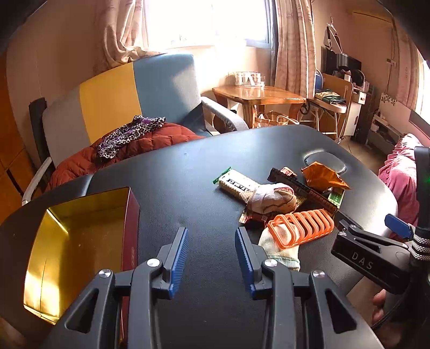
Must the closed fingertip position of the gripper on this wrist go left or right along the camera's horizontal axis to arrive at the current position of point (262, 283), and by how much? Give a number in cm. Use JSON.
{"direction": "right", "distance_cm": 2.6}

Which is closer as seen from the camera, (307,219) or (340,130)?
(307,219)

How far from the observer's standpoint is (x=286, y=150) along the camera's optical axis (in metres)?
0.46

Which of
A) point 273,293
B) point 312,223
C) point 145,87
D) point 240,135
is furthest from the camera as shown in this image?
point 145,87

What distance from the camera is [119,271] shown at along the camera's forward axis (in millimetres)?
221

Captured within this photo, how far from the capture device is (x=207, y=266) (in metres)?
0.23

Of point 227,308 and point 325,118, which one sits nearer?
point 227,308

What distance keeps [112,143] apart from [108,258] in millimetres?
577

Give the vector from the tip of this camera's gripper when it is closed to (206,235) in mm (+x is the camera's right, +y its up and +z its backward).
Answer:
(-8, -47, -143)

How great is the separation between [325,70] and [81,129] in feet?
8.49

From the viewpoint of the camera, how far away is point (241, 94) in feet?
3.08

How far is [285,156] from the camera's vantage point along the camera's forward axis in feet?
1.42

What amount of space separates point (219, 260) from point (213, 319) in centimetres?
9.5

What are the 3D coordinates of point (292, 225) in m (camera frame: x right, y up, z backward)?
(0.117, -0.056, -0.216)

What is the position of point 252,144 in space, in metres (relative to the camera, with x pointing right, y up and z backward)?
(0.125, 0.131, -0.485)

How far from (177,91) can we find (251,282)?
3.366 ft

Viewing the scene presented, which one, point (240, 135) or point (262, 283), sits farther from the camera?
point (240, 135)

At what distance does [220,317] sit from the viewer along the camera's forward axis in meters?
0.17

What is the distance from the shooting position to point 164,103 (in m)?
0.87

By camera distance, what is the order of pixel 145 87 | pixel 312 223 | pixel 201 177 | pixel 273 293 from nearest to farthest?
pixel 273 293 → pixel 312 223 → pixel 201 177 → pixel 145 87

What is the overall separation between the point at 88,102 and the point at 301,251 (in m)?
1.19

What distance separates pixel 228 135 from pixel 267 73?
121.0 cm

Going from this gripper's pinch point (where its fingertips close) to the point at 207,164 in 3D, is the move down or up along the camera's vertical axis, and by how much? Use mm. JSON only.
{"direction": "up", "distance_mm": 92}

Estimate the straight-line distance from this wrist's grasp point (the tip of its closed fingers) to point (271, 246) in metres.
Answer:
0.12

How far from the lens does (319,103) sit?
3.836 ft

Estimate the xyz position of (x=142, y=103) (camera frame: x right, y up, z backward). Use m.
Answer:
(-0.406, 0.494, -0.821)

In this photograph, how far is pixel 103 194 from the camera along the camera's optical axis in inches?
11.40
